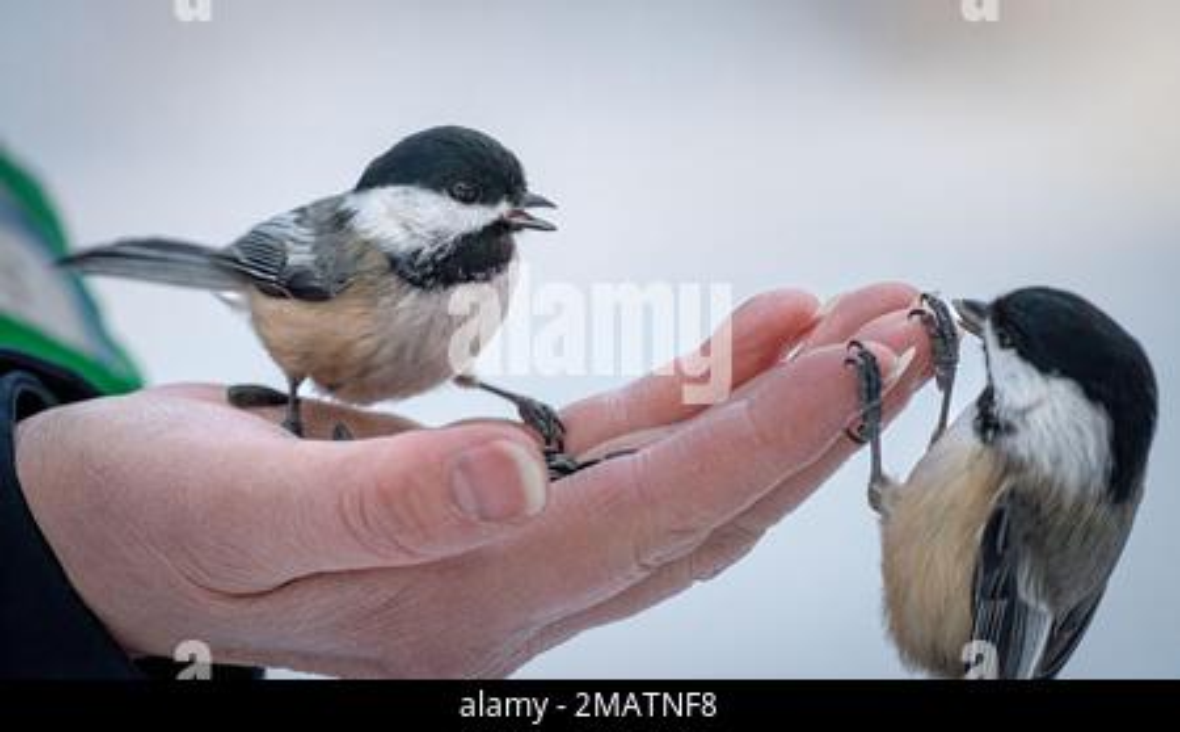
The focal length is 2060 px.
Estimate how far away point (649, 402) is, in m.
0.446
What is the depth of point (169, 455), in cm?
41.6
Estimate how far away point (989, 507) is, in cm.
43.7
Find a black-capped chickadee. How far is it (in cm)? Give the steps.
Location: (368, 274)
Edges: (64, 263), (551, 226)
Span in the image = √((551 - 64)² + (263 - 226)²) = 488 px
True span ≈ 10.5 cm
Depth = focal length · true span / span in the image = 2060 · 10.5 / 488 = 44.3 cm
